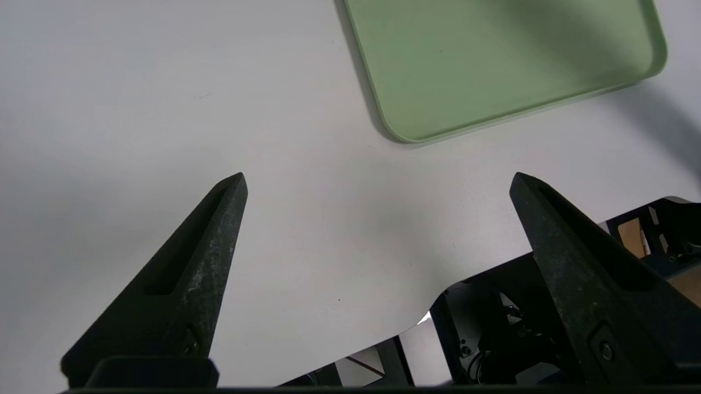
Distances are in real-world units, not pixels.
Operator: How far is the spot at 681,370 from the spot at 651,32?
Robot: About 54.2 cm, straight-line.
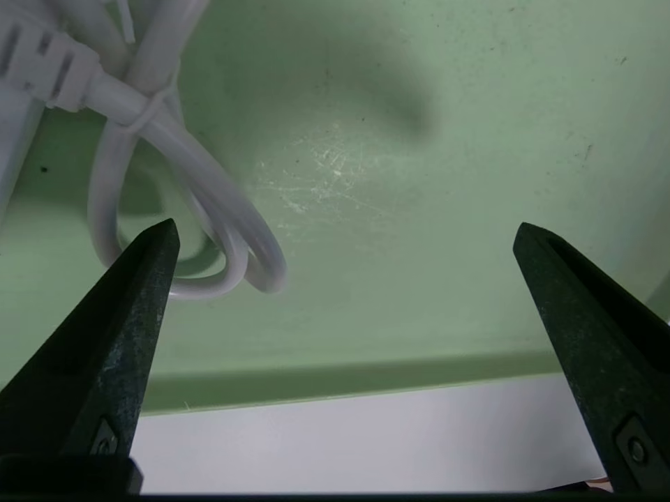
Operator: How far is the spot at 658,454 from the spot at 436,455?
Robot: About 23.2 cm, straight-line.
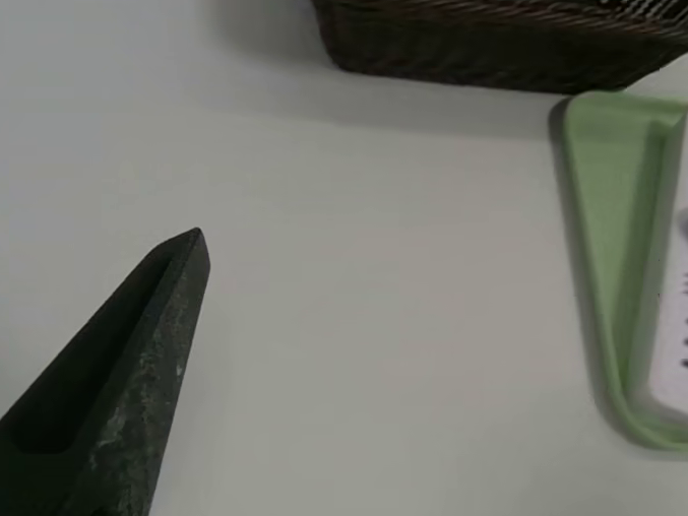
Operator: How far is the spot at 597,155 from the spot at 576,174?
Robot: About 3.9 cm, straight-line.
